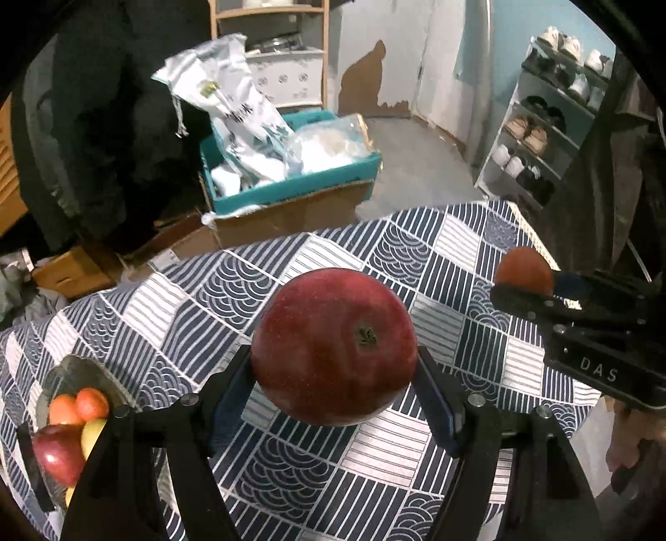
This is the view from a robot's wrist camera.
- the surface at 473,245 distance to camera: 34.5 centimeters
- the surface at 365,497 distance to camera: 16.9 centimeters
- the surface at 333,70 z distance from camera: 76.8 centimeters
- depth order the surface at 354,379 vs the surface at 499,177 - farther: the surface at 499,177
- the surface at 253,240 distance to camera: 49.5 centimeters
- the surface at 354,285 camera range: 9.5 centimeters
- Euclidean the surface at 354,379–the surface at 333,70: 111.3 centimeters
